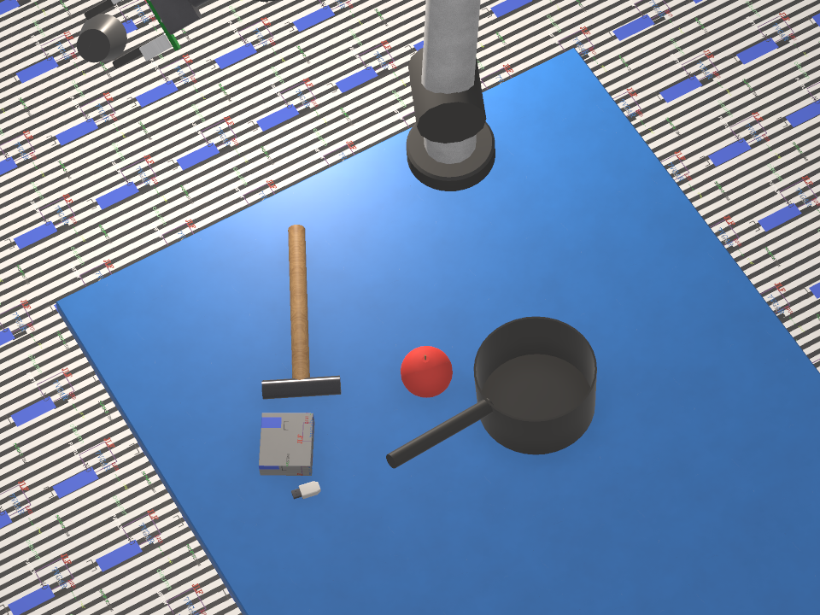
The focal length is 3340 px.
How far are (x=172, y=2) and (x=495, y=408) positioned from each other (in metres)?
0.709

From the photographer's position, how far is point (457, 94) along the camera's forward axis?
4.718 meters

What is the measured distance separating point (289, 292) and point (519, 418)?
0.428m

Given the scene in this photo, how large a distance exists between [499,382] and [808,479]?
1.492 ft

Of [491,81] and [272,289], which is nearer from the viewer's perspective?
[272,289]

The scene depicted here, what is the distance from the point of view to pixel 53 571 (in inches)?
210.11

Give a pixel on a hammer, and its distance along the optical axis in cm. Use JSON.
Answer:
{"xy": [299, 332], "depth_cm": 473.3}

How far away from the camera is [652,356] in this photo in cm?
471.3

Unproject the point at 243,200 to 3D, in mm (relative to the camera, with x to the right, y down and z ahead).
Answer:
(-285, -183, 5705)

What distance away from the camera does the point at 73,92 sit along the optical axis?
5.846 meters

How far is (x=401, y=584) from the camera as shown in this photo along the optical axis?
4538 millimetres

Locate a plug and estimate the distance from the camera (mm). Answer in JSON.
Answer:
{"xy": [307, 490], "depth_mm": 4612}

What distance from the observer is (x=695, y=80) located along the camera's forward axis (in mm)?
5793

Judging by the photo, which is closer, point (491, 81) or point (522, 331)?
point (522, 331)

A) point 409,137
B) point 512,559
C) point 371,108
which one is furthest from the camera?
point 371,108

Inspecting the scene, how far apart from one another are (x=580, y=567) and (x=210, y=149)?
1493mm

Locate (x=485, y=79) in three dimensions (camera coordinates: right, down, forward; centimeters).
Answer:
(13.2, -39.8, 581.7)

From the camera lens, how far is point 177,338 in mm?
4768

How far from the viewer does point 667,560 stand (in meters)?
4.537
